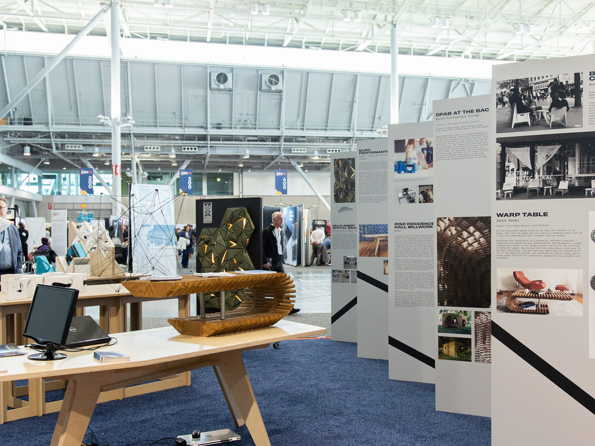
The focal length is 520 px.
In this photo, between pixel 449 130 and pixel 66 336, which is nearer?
pixel 66 336

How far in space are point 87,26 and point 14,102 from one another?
487cm

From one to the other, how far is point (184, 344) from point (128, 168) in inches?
926

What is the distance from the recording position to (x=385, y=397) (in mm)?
3852

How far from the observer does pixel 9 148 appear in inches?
836

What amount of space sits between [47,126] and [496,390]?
19506 mm

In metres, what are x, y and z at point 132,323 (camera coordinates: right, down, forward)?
(-1.53, 0.94, 4.84)

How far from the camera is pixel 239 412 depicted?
3.30 meters

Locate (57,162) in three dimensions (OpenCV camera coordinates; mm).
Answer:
(-11118, -2818, 24736)

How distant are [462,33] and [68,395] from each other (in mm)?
16475

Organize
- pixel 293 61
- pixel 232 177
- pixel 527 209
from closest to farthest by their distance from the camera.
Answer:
pixel 527 209 < pixel 293 61 < pixel 232 177

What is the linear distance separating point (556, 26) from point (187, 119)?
12.9 meters

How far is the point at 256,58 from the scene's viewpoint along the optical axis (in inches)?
731

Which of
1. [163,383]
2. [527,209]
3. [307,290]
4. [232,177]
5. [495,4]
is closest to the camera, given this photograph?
[527,209]

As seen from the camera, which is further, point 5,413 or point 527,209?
point 5,413

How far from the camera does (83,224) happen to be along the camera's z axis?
7655 millimetres

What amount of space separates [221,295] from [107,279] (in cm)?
228

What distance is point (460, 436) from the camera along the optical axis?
3086 millimetres

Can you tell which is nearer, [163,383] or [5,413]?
[5,413]

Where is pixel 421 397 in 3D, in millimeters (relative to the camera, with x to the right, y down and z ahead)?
(942, 1332, 3850)

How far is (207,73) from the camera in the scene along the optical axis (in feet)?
60.3

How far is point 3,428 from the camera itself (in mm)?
3428

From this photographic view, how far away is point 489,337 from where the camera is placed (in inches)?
137
